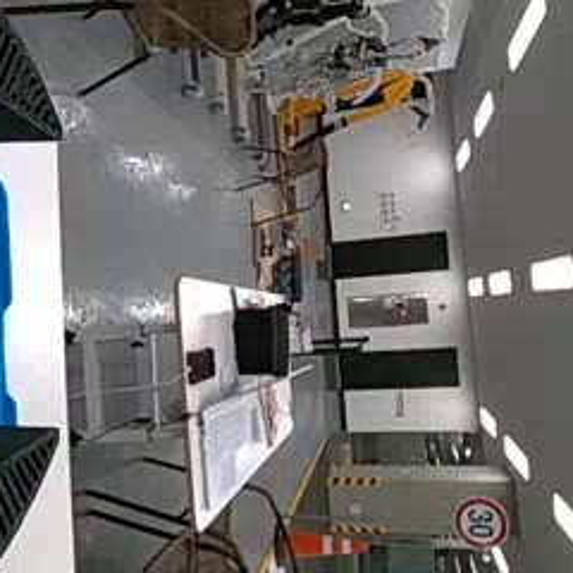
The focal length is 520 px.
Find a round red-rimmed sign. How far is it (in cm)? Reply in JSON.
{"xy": [481, 524], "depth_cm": 443.2}
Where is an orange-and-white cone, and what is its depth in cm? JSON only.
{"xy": [313, 545], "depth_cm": 446.4}
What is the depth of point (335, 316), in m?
7.671
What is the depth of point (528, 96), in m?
4.778
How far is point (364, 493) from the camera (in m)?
7.271
